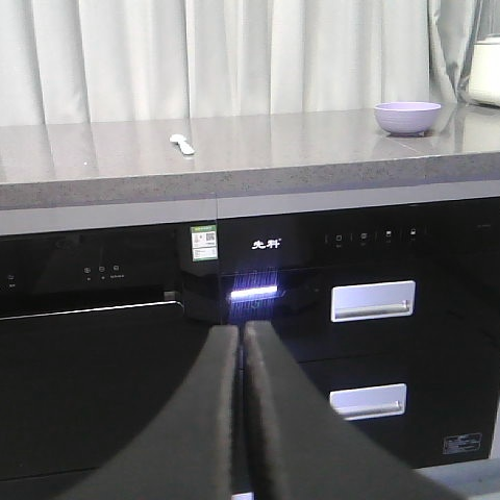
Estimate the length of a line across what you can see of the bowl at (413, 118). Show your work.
Physical size ≈ 11.4 cm
Endpoints: (376, 118), (435, 118)
Size in pixels = 435 - 376 = 59 px
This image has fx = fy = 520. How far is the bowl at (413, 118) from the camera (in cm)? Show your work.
Depth = focal length * physical size / size in pixels = 520 * 11.4 / 59 = 100.5 cm
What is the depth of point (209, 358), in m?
0.099
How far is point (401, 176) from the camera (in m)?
0.905
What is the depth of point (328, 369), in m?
1.047
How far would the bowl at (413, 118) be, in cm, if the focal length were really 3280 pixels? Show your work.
Depth = focal length * physical size / size in pixels = 3280 * 11.4 / 59 = 633.8 cm
